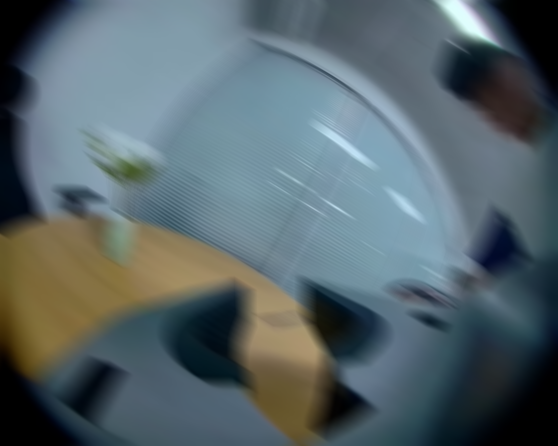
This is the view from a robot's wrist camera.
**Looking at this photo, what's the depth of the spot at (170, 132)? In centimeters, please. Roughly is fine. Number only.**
62

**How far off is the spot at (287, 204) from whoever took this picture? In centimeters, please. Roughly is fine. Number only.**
78

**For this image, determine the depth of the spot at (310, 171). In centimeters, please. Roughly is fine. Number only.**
78

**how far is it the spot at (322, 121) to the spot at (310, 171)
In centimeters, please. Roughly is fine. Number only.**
40

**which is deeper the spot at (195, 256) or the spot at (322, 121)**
spot at (322, 121)

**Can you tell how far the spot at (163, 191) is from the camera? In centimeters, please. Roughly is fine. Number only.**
65

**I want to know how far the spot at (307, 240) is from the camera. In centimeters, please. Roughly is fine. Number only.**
80

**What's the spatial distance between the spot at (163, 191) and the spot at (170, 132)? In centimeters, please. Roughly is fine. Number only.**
40

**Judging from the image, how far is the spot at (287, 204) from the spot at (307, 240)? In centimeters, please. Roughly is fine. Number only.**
25

